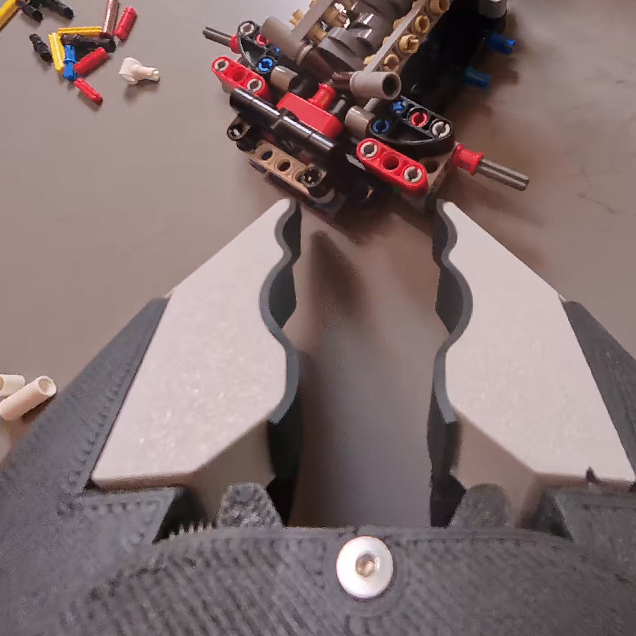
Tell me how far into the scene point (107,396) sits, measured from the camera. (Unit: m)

It's about 0.080m away.

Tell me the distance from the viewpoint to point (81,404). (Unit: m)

It's 0.080m away.

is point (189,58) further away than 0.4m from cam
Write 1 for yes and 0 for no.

0

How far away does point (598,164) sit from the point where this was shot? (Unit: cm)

The camera is 13.4cm from point (598,164).

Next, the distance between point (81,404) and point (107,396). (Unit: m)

Around 0.004m.

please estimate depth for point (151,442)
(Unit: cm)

Roughly 7.4cm.

